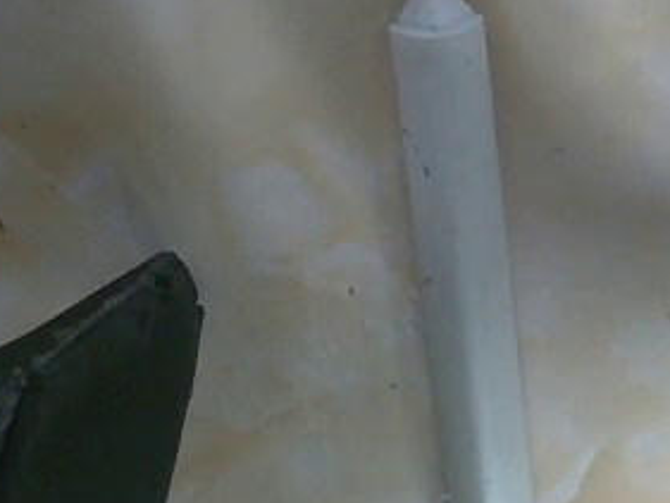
how far is the spot at pixel 361,94 from the spot at pixel 451,272 in real life
Answer in a sentence.

The estimated distance from the spot at pixel 361,94 to the spot at pixel 451,272 is 2.8cm.

From the viewpoint of this shot, is the spot at pixel 32,46 under 20cm away?

yes

Determine the distance from the spot at pixel 304,146 to the spot at pixel 287,268. Answer in a sentence.

The distance separating the spot at pixel 304,146 and the spot at pixel 287,268 is roughly 1.9cm.

Estimate depth: the spot at pixel 635,249. Answer in a sentence.

The camera sees the spot at pixel 635,249 at a depth of 15.2cm.

Please tell me the depth of the spot at pixel 287,268 as seen from the camera. Answer in a sentence.

The camera is separated from the spot at pixel 287,268 by 15.7cm.

